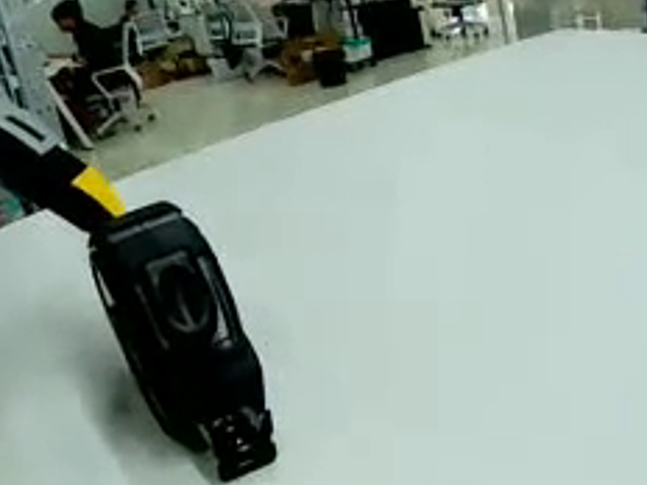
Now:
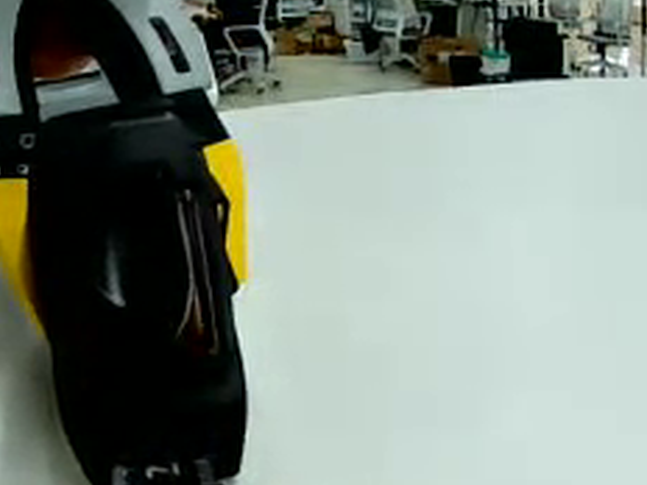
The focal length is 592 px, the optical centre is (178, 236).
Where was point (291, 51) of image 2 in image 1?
[159, 82]
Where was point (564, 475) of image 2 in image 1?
[459, 363]
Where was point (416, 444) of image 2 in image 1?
[363, 370]
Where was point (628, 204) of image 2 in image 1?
[483, 175]
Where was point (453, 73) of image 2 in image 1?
[318, 70]
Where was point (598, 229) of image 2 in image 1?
[460, 202]
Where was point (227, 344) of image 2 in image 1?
[241, 336]
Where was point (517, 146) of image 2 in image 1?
[388, 147]
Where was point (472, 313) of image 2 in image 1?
[378, 285]
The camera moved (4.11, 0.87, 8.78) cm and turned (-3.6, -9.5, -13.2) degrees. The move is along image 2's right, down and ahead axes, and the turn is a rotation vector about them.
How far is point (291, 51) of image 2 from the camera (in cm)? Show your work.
Same point in image 1: (159, 82)
Lens distortion: too large to triangulate
Estimated depth: about 517.0 cm
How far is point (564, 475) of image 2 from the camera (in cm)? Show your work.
Same point in image 1: (459, 363)
Lens distortion: too large to triangulate
Estimated depth: about 11.6 cm
